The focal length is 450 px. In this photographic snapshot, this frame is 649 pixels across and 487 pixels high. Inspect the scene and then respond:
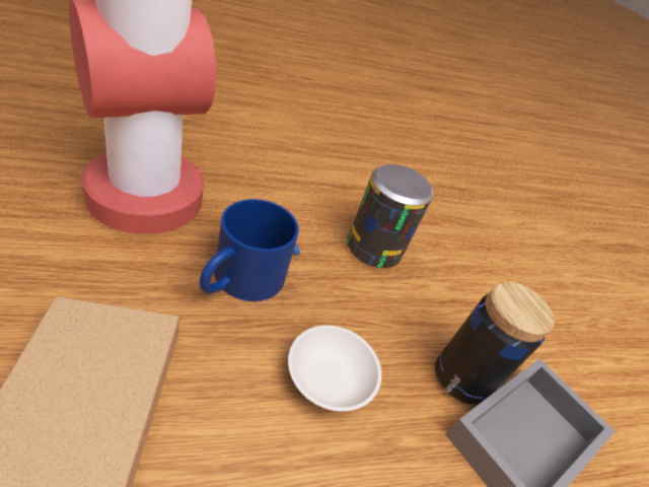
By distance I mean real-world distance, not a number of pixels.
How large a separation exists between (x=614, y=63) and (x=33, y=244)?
2066 millimetres

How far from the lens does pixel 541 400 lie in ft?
1.53

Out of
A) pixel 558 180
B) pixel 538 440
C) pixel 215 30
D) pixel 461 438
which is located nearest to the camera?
pixel 461 438

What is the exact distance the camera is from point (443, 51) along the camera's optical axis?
51.49 inches

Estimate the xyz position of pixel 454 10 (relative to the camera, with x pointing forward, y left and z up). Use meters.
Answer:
(1.743, -0.505, 0.902)

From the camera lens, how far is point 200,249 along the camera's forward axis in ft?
1.66

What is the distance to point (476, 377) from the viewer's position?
1.353 feet

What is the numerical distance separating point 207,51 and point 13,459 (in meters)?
0.35

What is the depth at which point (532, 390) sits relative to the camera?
0.47 meters

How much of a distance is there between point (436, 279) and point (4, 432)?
0.45 m

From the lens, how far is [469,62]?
4.231ft

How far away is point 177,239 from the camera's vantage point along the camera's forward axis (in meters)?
0.51

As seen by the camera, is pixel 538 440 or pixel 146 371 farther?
pixel 538 440

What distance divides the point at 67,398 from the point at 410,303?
352 millimetres

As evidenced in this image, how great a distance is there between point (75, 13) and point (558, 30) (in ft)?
7.02

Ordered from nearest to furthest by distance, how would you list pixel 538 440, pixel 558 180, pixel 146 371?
pixel 146 371
pixel 538 440
pixel 558 180

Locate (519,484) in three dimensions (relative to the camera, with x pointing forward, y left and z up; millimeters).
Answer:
(365, -158, -195)

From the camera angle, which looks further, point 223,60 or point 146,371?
point 223,60

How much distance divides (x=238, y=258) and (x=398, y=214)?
181 mm

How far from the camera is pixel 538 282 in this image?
0.62 meters

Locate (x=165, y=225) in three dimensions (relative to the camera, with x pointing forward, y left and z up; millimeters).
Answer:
(501, 177, 20)

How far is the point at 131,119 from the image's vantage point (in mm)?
432

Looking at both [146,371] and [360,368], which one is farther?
[360,368]
